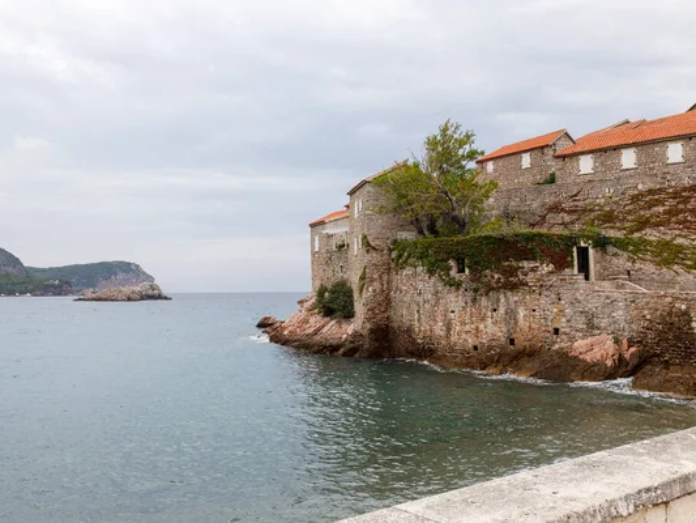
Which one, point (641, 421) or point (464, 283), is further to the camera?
point (464, 283)

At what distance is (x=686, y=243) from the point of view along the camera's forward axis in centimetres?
3437

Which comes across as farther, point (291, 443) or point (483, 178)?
point (483, 178)

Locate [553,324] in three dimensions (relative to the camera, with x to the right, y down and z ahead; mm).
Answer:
(10643, 3285, 28642)

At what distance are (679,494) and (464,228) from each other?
35.2 m

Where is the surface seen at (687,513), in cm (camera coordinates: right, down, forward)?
(223, 165, 364)

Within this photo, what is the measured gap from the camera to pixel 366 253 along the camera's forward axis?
37.6 meters

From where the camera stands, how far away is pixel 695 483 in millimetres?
3658

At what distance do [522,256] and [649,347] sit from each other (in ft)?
24.9

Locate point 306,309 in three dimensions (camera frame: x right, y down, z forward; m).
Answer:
(-3.78, 4.31, 49.53)

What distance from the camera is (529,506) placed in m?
3.30

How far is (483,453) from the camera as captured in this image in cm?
1608

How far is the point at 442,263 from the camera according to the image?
109 feet

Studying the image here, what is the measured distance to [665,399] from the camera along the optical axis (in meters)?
22.1

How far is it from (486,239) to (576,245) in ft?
15.9

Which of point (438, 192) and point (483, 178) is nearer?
point (438, 192)

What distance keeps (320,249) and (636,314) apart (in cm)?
3121

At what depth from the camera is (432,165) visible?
3960 cm

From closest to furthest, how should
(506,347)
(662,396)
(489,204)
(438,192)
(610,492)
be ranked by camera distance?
(610,492) < (662,396) < (506,347) < (438,192) < (489,204)

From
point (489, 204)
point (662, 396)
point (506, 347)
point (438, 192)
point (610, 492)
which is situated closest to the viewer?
point (610, 492)

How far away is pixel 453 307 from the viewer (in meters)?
32.4

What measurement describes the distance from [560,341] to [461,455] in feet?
48.0

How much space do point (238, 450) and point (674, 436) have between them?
15.0 metres
